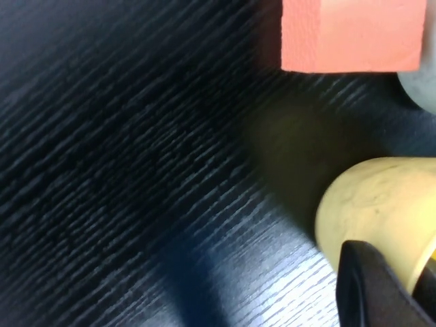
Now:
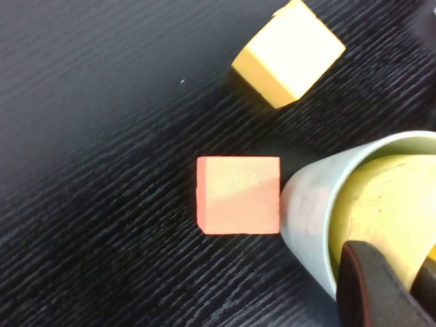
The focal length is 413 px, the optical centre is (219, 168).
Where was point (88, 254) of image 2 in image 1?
[138, 113]
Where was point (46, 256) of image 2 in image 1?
[82, 115]
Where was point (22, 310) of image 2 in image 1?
[59, 187]
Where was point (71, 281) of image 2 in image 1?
[119, 148]
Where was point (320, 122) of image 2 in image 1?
out of view
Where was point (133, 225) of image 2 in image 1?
[196, 74]
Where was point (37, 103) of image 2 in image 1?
out of view
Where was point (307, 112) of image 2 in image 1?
out of view
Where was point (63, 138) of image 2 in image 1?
out of view
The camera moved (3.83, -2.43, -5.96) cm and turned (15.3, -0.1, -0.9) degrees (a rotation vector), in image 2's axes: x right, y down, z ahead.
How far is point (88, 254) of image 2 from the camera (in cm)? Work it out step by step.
In image 1: (138, 113)
Lens distortion: small
With the camera's turn undone = (138, 113) rotated by (-15.3, 0.1, 0.9) degrees = (139, 223)
Shift in x = 139 - 88 = 51 px
Pixels from centre = 139 - 219 = -80 px
Depth = (focal length * move right - pixels from centre * move ahead) / shift = (413 * 3.83 - (-80) * (-5.96)) / 51 = (1581.79 - 476.8) / 51 = 1104.99 / 51 = 21.7 cm
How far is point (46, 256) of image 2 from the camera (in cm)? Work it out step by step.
In image 1: (82, 115)
Lens distortion: small
With the camera's turn undone = (82, 115) rotated by (-15.3, 0.1, 0.9) degrees = (83, 224)
Shift in x = 83 - 46 = 37 px
Pixels from centre = 83 - 219 = -136 px
Depth = (focal length * move right - pixels from centre * move ahead) / shift = (413 * 3.83 - (-136) * (-5.96)) / 37 = (1581.79 - 810.56) / 37 = 771.23 / 37 = 20.8 cm
